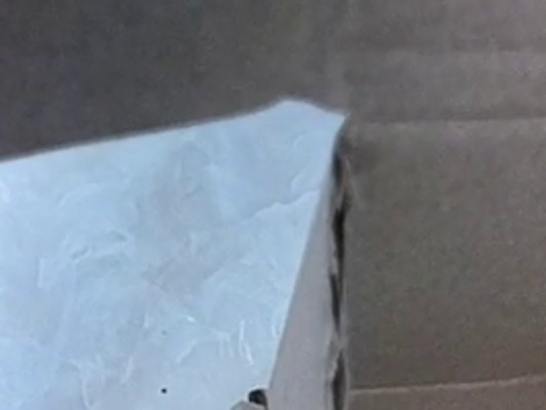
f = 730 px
A string stretched from the spot at column 106, row 188 to the spot at column 250, row 332 would measure 7 cm.
A string stretched from the spot at column 254, row 126 to the spot at column 3, row 186 would measure 9 cm.
A string stretched from the spot at column 209, row 305 to the spot at column 279, row 198 would measure 5 cm.
From where the picture was taken, the spot at column 250, row 332 is about 21 cm away.
